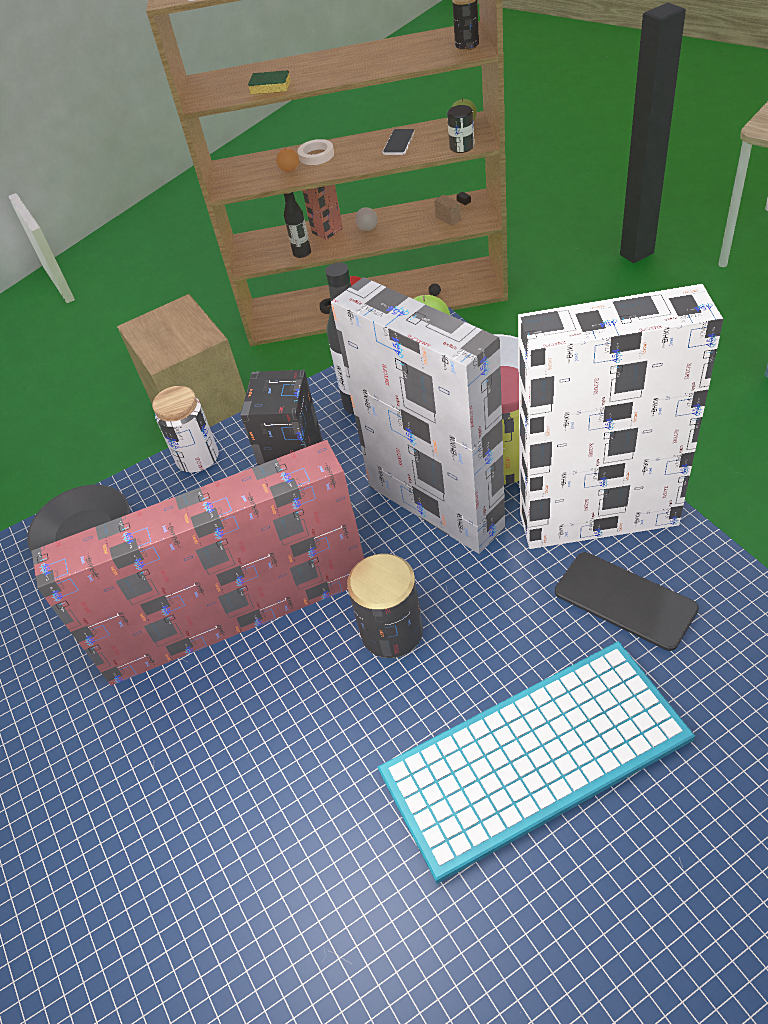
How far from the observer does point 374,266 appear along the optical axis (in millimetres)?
3141

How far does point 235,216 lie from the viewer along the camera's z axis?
3488mm

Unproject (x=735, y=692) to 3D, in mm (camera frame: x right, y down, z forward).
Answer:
(374, 192, 916)

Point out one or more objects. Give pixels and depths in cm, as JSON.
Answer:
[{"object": "box", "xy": [204, 563], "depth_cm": 93.4}]

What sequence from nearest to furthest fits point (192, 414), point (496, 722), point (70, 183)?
point (496, 722)
point (192, 414)
point (70, 183)

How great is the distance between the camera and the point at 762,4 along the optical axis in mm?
3729

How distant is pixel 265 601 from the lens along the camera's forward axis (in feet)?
3.345

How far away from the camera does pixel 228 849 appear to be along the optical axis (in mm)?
877

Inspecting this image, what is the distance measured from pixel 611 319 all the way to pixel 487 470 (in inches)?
8.82

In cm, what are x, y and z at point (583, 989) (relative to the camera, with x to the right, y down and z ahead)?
(17.5, 42.0, 75.7)

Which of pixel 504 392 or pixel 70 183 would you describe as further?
pixel 70 183

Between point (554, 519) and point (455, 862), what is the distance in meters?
0.409

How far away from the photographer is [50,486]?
2.615 metres

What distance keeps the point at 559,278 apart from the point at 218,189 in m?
1.174

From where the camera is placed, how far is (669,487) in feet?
3.304

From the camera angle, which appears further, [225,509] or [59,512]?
[59,512]

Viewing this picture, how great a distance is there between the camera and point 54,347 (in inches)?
120.84

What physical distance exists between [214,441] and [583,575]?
549mm
